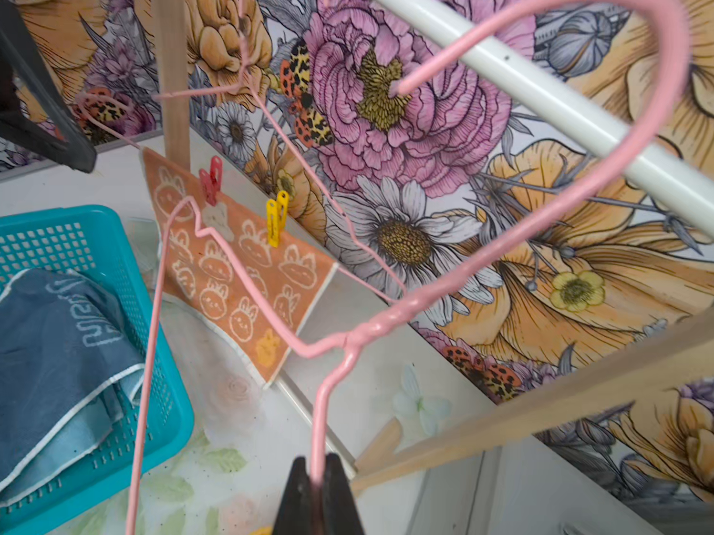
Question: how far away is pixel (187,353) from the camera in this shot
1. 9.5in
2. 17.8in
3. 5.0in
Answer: 2

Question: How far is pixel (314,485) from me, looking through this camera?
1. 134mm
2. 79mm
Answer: 2

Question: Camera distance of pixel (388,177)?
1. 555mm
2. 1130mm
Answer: 1

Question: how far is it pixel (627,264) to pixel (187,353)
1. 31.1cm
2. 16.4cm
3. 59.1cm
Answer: 3

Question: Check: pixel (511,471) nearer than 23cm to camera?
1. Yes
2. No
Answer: 2

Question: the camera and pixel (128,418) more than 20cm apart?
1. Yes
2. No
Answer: 1

